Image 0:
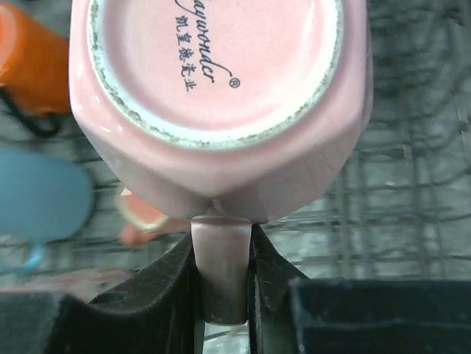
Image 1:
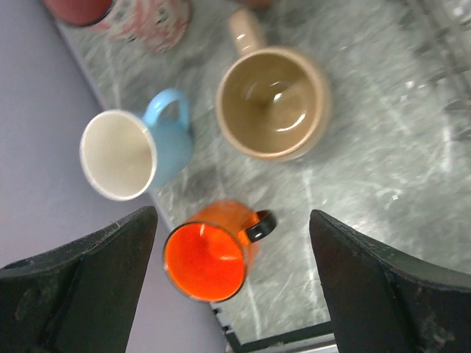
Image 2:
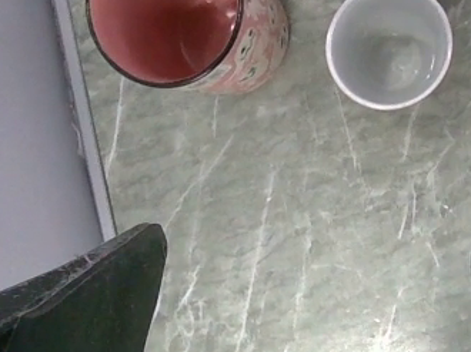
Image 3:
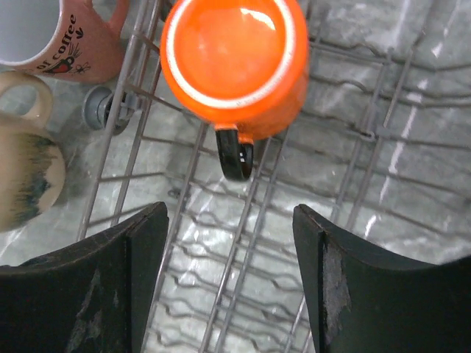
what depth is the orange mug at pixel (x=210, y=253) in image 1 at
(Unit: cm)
~36.0cm

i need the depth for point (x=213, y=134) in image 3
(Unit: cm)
~25.2cm

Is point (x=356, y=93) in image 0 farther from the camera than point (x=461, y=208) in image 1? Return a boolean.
false

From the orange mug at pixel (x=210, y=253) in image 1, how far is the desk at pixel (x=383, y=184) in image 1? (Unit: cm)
~21.5cm

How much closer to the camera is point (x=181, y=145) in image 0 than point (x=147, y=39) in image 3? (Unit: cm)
9.4cm

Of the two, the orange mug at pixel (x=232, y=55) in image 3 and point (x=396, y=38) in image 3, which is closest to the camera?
the orange mug at pixel (x=232, y=55) in image 3

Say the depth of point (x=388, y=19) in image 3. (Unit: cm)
~22.4cm

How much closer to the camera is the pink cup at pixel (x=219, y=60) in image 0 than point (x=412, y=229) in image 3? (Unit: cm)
15.2cm

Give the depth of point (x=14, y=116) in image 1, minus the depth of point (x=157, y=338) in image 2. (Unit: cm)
-15.4cm

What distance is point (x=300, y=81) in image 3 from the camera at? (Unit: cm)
~16.2cm

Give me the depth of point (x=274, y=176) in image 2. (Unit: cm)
~40.9cm

